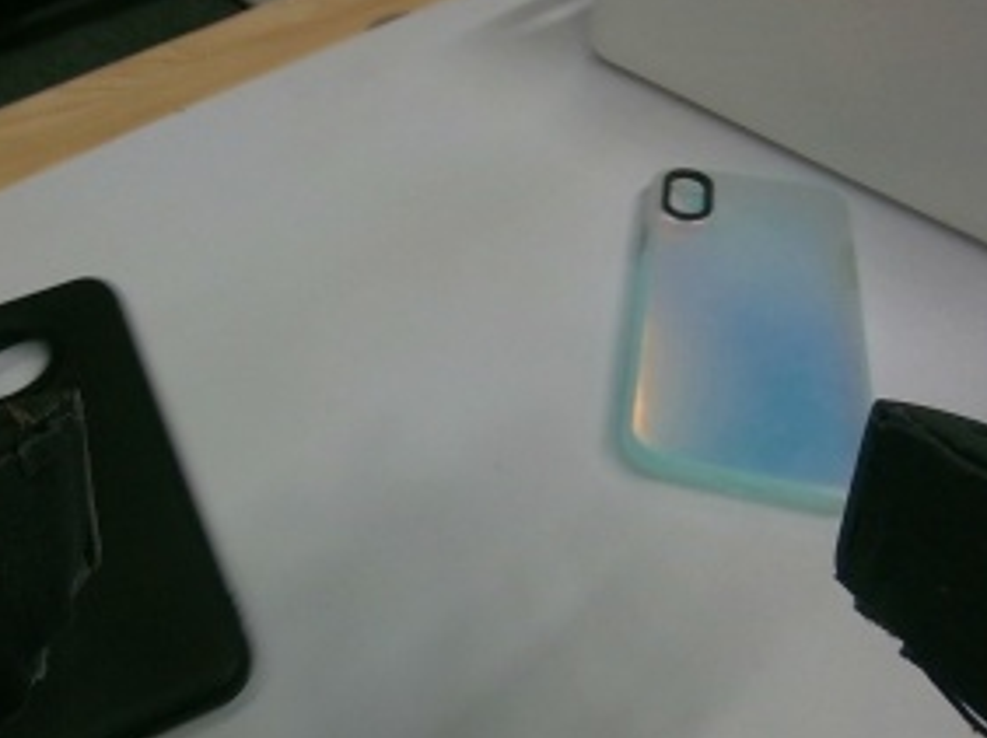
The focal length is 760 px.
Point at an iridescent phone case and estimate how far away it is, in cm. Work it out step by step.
Position in the image: (743, 410)
Edges: (632, 322), (864, 355)
Size in the image = sqrt((864 - 632)^2 + (355 - 322)^2) = 234 px
Actual size ≈ 7.8 cm
Distance from the camera = focal length * actual size / size in the image = 760 * 7.8 / 234 = 25.3 cm
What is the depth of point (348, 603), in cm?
20.9
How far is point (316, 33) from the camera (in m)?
0.432
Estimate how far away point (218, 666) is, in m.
0.190
